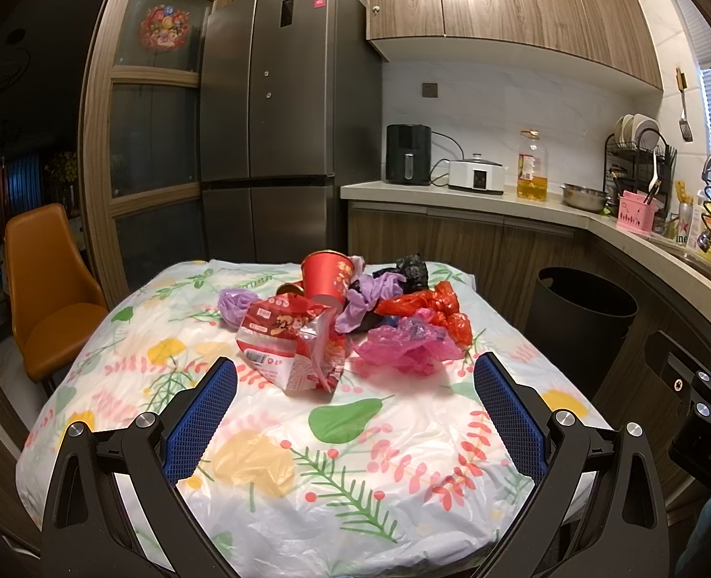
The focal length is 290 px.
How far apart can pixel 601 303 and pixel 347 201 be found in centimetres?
98.6

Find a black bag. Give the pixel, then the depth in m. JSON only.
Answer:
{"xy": [410, 268], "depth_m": 0.467}

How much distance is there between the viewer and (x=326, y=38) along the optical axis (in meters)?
0.75

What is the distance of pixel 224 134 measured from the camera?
105.0 cm

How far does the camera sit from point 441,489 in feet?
0.70

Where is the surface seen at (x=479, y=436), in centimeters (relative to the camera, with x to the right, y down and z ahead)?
(13.0, 15.7, 25.9)

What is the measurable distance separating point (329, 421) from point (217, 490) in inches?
5.31

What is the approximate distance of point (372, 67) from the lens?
45.13 inches

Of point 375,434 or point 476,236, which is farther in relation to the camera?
point 476,236

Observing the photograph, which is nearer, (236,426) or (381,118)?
(236,426)

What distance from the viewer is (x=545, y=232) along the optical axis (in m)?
0.89

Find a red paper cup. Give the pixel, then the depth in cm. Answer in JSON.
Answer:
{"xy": [326, 272], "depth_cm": 39.9}

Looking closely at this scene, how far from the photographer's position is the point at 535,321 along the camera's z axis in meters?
0.44

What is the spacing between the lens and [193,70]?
99.5cm

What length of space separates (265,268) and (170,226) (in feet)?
2.89

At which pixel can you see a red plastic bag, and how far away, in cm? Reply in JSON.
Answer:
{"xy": [426, 305], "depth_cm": 40.1}

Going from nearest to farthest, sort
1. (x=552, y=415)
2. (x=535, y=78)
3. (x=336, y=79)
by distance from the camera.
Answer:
(x=552, y=415) < (x=336, y=79) < (x=535, y=78)

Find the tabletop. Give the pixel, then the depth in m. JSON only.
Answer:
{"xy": [360, 476], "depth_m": 0.221}

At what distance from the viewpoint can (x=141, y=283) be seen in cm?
106.2

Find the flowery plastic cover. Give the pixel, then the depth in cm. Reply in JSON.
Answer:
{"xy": [245, 457], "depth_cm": 22.1}

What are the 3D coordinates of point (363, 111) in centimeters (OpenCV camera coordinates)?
(3.6, -81.7, 116.9)

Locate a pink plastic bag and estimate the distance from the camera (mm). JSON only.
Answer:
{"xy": [406, 347], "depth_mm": 296}

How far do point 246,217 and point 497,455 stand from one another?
121.2 cm
